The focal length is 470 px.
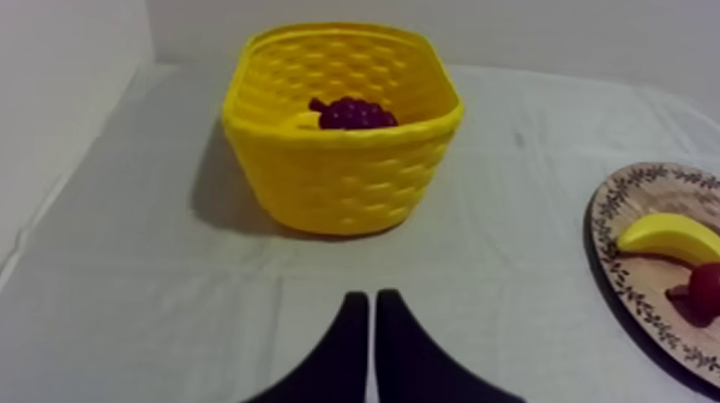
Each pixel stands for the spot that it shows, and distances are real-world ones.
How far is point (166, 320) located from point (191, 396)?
0.071 meters

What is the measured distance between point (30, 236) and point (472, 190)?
0.458 m

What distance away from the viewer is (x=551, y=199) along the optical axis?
1.473 feet

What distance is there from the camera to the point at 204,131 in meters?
0.530

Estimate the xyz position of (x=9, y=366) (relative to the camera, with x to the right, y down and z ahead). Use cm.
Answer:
(-28.5, 13.2, 27.9)

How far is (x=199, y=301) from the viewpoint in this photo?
1.135 ft

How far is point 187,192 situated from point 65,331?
18.7cm

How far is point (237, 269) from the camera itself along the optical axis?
1.222 ft

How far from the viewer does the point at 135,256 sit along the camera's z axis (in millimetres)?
377

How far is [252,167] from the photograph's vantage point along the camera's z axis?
354 millimetres

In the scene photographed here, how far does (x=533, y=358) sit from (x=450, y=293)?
8.5cm

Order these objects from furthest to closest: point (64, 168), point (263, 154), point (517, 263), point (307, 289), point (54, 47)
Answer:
point (64, 168)
point (54, 47)
point (517, 263)
point (307, 289)
point (263, 154)

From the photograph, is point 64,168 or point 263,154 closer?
point 263,154

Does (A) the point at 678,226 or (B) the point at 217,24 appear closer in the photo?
(A) the point at 678,226

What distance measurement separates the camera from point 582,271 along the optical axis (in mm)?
377

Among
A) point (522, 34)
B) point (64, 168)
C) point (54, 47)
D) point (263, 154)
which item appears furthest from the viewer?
point (522, 34)

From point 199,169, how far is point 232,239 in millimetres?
115

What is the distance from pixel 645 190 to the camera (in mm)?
457

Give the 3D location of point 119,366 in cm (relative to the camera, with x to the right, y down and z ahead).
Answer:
(-17.8, 12.1, 29.5)

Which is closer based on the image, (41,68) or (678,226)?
(678,226)

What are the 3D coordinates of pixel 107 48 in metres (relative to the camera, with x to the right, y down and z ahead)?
(-0.344, -0.211, 0.541)

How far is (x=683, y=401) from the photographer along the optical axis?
272mm

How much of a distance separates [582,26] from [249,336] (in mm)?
646
